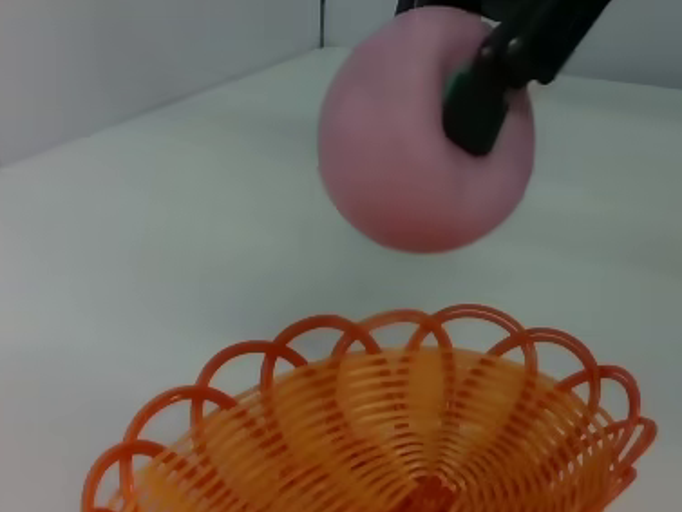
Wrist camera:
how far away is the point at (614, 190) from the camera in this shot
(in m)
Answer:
Roughly 0.603m.
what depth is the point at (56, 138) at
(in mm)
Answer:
Roughly 634mm.
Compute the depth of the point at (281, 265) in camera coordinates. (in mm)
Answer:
Roughly 496mm.
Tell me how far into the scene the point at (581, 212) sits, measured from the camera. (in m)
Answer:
Roughly 0.571m.
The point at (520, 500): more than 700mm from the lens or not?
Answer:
No.
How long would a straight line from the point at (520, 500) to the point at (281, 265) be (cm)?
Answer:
Roughly 20.6cm.
